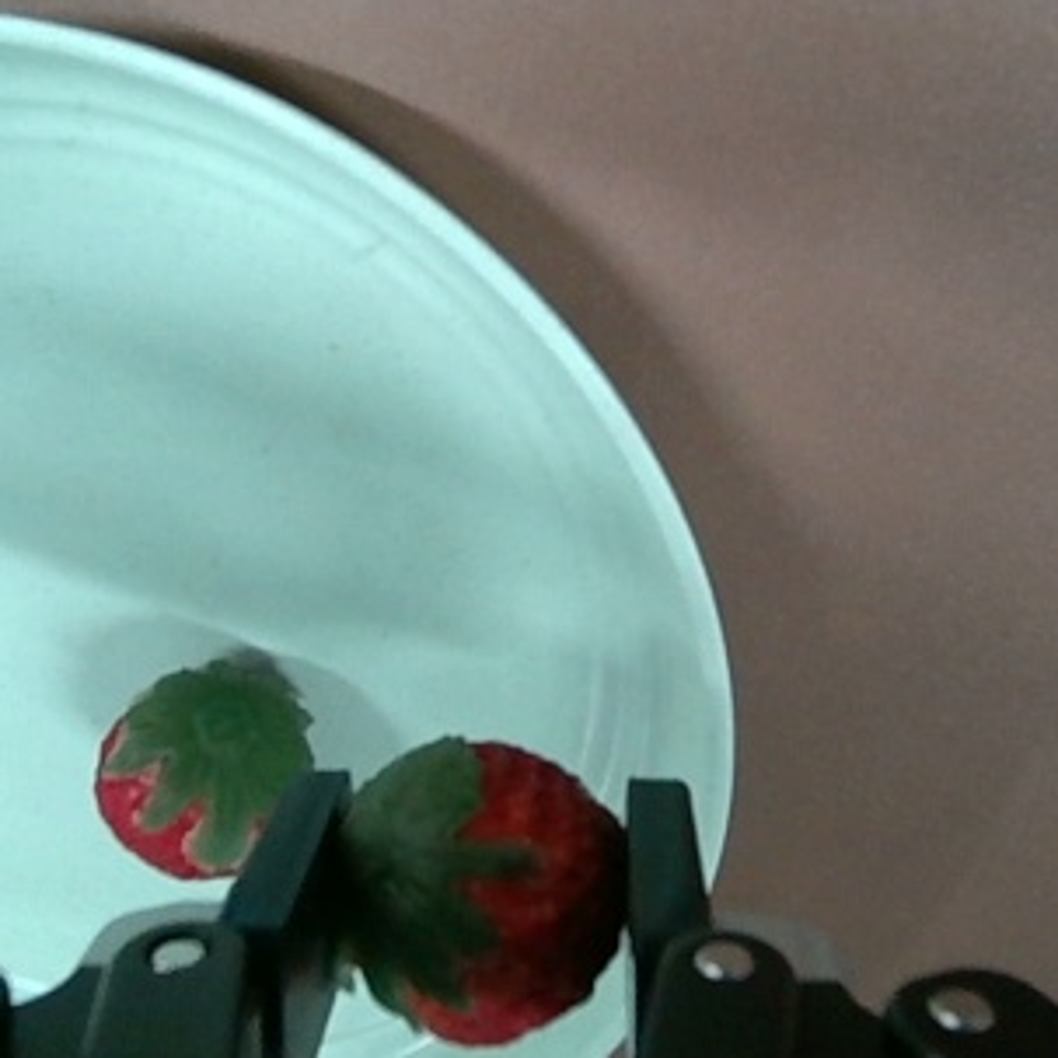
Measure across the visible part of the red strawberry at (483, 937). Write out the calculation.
Real size: about 3.0 cm
Edge pixels: (483, 745), (483, 1042)
Apparent size = 1042 - 745 = 297 px
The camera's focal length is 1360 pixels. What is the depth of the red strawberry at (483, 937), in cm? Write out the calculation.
Depth = focal length * real size / apparent size = 1360 * 3.0 / 297 = 13.7 cm
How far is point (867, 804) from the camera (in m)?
0.216
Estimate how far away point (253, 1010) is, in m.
0.118
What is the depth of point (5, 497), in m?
0.206
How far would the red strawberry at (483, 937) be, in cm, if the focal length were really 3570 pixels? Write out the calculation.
Depth = focal length * real size / apparent size = 3570 * 3.0 / 297 = 36.1 cm
